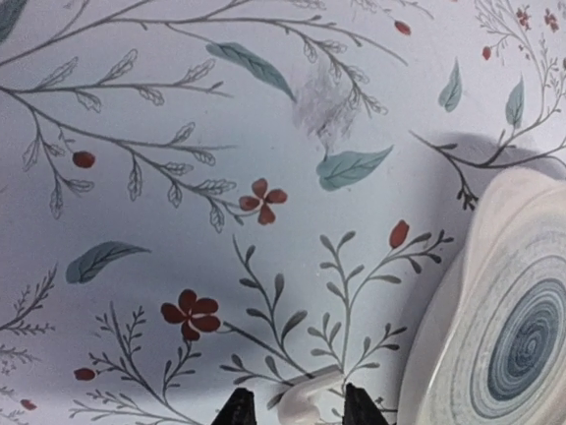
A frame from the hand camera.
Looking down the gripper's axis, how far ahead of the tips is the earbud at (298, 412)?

0.019m

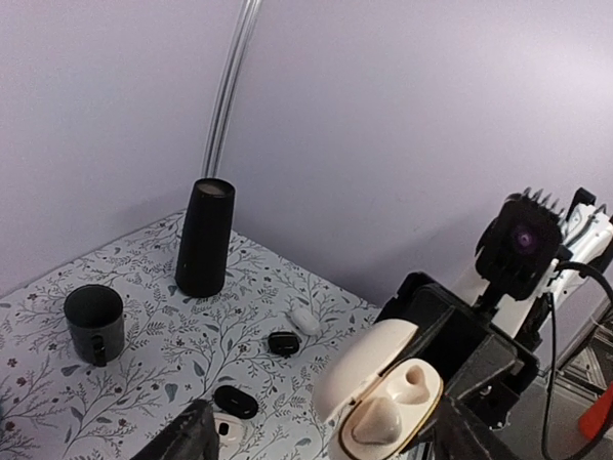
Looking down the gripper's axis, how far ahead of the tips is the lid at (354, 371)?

0.016m

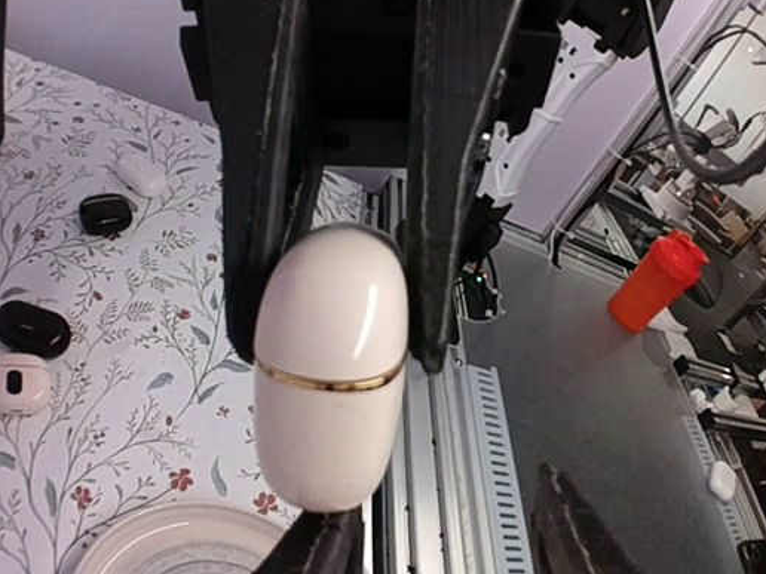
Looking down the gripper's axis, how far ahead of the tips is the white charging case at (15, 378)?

0.119m

